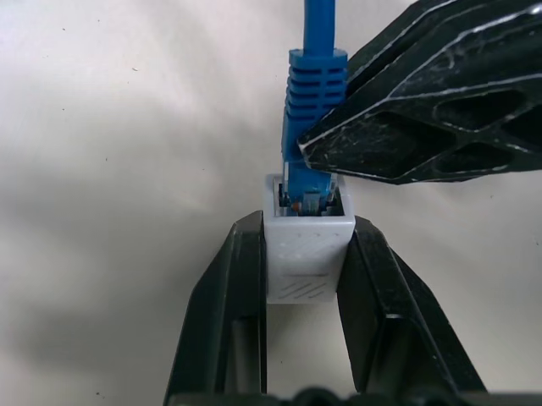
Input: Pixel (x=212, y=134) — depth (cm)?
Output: about 11.4 centimeters
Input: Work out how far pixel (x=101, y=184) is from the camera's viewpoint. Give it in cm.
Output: about 10.5 centimeters
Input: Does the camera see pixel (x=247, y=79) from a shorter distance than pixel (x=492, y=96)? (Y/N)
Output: N
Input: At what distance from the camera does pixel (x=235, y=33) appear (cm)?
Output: about 12.8 centimeters
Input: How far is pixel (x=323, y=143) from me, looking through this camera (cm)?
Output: about 6.6 centimeters
